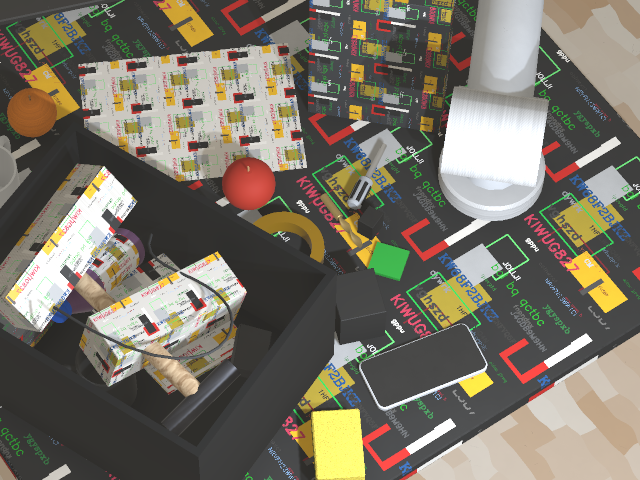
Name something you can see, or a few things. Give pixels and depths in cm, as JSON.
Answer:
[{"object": "phone", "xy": [422, 366], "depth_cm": 310.4}, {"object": "tile", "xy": [388, 261], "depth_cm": 318.5}]

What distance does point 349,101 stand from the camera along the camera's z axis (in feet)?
10.724

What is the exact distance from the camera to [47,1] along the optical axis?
3.386m

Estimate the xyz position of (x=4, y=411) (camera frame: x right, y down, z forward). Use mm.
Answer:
(-407, 221, 3072)

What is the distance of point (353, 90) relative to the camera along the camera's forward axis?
324.4 cm

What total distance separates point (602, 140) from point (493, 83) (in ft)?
1.203

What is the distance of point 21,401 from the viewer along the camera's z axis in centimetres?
301.5

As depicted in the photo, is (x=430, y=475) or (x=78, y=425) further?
(x=430, y=475)

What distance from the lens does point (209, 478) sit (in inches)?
113.75

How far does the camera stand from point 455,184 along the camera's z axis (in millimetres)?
3213

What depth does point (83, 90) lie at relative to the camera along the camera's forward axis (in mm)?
3324

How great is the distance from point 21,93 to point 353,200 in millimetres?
477

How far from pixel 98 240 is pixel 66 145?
13.8 cm

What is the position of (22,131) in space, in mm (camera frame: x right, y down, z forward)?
(-406, -148, 3250)

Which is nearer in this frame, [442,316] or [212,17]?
[442,316]

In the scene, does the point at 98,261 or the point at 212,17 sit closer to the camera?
the point at 98,261

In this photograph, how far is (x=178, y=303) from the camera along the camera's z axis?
2945mm

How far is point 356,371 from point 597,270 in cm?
35.9
